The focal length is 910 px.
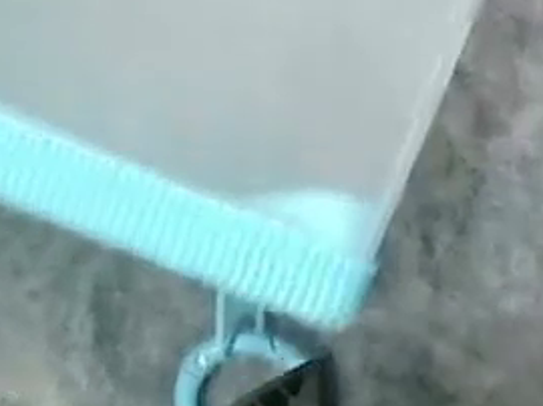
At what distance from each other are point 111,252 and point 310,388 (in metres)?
0.044

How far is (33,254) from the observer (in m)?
0.145

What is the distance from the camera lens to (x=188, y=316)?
14.5cm

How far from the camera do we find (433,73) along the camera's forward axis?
14.6 cm

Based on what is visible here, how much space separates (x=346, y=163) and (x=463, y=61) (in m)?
0.025

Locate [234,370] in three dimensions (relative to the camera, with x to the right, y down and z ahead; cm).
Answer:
(-0.6, 2.7, 14.5)

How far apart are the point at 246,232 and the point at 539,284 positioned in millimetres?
54

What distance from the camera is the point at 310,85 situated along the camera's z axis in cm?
14.7

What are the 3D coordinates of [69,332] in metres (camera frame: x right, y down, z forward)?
(-0.031, 0.020, 0.145)

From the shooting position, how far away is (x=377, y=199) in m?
0.146

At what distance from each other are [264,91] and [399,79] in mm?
22

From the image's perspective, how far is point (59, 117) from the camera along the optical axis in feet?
0.482

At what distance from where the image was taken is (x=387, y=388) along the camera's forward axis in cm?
14.5

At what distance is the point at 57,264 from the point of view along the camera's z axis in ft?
0.477

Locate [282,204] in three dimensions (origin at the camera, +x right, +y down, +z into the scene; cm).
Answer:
(0.2, 0.0, 14.6)

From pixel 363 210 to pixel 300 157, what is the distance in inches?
0.51

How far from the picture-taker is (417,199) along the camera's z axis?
14.6cm

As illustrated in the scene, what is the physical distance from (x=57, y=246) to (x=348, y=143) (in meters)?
0.048
